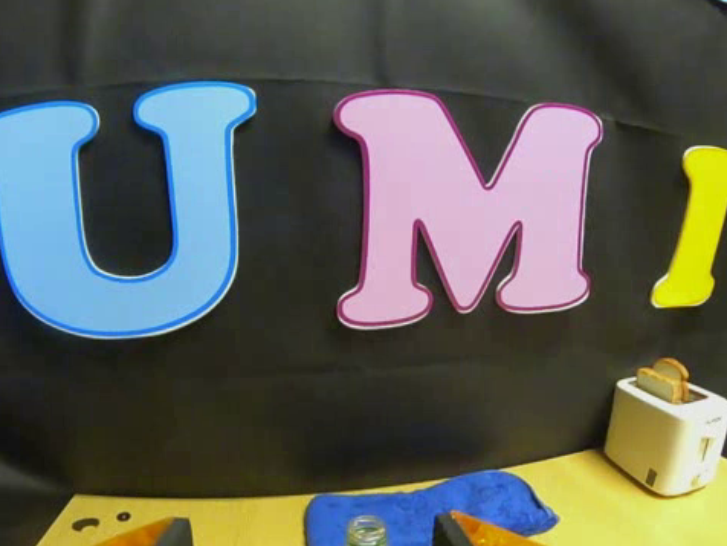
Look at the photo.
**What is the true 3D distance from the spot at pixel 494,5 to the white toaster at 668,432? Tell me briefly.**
Approximately 705mm.

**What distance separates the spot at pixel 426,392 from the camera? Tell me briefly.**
Maybe 621mm.

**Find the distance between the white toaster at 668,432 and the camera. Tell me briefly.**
Maybe 589mm.

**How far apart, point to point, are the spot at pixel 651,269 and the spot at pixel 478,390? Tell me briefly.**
~334mm

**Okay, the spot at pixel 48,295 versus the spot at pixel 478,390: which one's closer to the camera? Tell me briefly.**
Closer: the spot at pixel 48,295

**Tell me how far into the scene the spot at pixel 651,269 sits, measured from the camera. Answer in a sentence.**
Its depth is about 645mm.

